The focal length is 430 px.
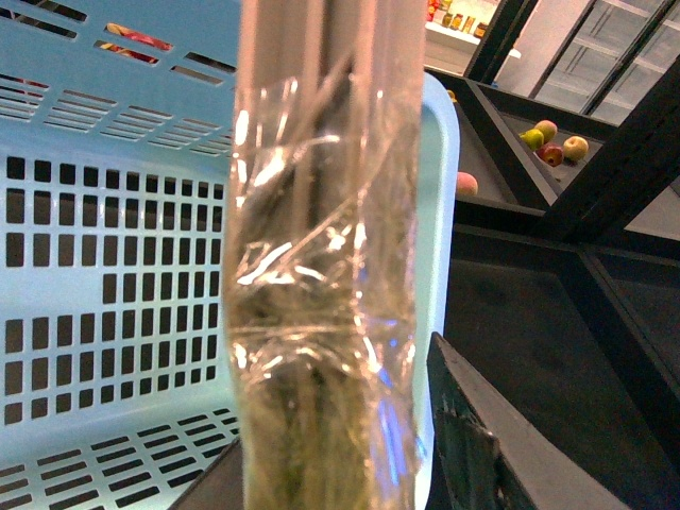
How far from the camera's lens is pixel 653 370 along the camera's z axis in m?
0.71

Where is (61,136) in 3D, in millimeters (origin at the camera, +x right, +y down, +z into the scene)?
(-171, -76, 258)

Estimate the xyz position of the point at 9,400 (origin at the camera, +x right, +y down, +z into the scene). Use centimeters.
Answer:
(-21.1, 8.9, 26.7)

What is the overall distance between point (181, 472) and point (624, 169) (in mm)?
896

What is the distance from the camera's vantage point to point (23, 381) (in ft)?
0.90

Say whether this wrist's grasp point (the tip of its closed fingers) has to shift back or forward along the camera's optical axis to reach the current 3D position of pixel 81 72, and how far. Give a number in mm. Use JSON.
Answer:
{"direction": "forward", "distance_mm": 79}

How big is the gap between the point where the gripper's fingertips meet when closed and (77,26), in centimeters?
15.5

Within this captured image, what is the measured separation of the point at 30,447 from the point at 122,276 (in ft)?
0.41

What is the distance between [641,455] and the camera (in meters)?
0.64

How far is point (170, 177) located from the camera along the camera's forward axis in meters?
0.32

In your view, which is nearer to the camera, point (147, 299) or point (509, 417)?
point (509, 417)

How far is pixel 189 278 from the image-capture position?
1.126 feet

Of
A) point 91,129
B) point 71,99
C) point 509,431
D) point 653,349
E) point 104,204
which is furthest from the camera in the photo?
point 653,349

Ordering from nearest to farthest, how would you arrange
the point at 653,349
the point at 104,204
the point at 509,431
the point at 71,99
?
the point at 509,431 < the point at 71,99 < the point at 104,204 < the point at 653,349

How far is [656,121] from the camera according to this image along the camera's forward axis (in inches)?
28.77

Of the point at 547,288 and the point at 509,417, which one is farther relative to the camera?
the point at 547,288

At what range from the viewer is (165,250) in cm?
33.2

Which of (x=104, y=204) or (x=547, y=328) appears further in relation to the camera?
(x=547, y=328)

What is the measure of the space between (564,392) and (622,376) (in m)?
0.15

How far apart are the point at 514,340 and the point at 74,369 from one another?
0.65 meters

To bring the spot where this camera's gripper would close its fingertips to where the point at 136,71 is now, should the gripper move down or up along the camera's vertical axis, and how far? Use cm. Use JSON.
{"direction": "up", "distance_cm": 9.9}

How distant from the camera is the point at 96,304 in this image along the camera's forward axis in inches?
11.97

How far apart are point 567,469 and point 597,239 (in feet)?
3.51

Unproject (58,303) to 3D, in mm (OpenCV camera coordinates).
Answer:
(-194, 30, 290)

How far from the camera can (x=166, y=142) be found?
27.6 centimetres

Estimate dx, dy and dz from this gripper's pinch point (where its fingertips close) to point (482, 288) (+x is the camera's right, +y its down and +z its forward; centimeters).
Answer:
(25.5, 3.4, 68.7)

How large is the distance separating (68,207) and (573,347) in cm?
79.4
